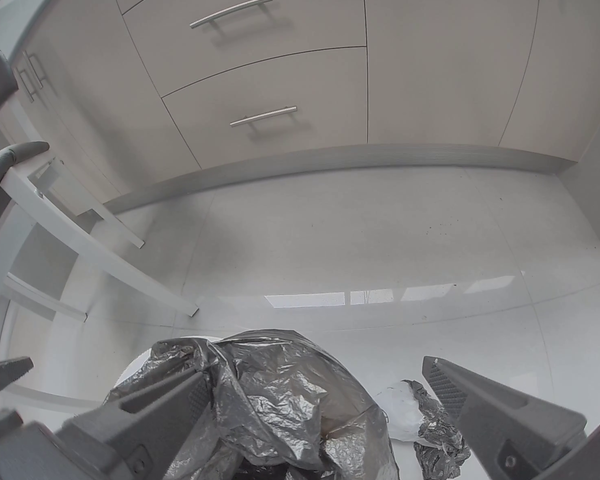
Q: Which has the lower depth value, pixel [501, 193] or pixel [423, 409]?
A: Pixel [423, 409], by the look of it.
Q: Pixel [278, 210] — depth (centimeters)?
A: 56.1 cm, roughly.
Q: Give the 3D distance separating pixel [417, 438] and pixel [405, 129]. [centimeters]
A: approx 59.0 cm
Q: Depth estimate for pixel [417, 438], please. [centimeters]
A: Estimated at 18.1 cm.
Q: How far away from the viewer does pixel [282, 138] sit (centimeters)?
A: Its depth is about 48.5 cm.
